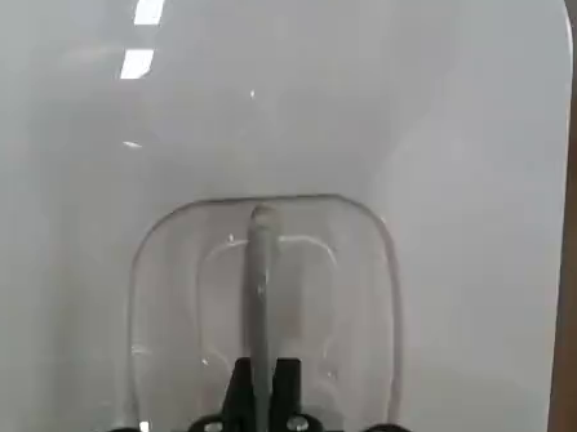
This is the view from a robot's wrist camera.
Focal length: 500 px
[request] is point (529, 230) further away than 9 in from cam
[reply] no
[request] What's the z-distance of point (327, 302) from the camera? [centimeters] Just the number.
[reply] 17.9
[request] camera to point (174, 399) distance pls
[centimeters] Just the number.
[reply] 17.4
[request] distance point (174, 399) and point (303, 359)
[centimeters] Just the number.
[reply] 4.7
